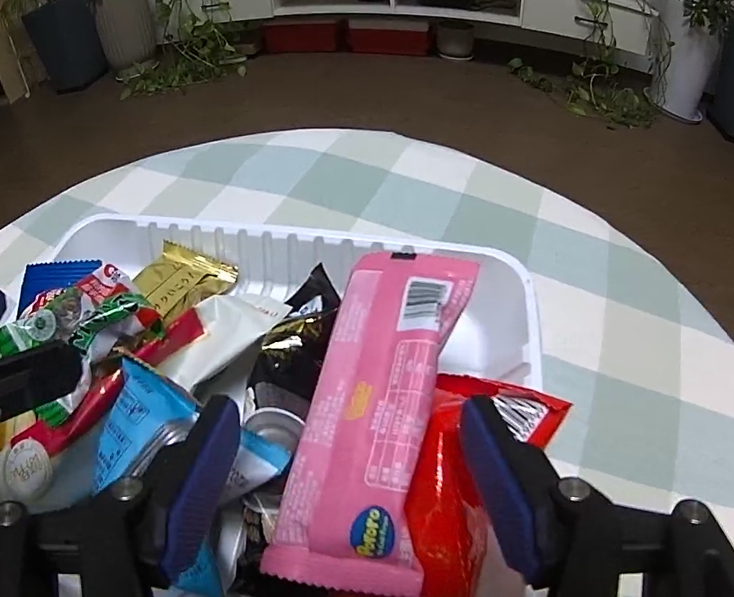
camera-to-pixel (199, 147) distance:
13.7 inches.
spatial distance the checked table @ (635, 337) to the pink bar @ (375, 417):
6.6 inches.
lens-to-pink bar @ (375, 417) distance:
4.9 inches.
